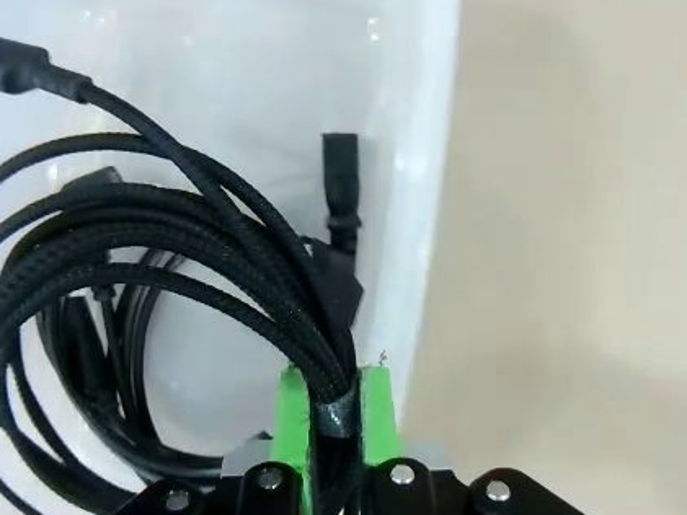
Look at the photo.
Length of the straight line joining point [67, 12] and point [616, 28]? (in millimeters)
282 millimeters
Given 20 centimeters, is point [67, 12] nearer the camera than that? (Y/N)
N
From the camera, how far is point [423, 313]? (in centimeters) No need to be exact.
29 centimeters
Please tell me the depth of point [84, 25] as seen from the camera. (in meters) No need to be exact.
0.27 meters
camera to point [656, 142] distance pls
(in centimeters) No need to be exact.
27 centimeters
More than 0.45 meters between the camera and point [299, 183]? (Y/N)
N
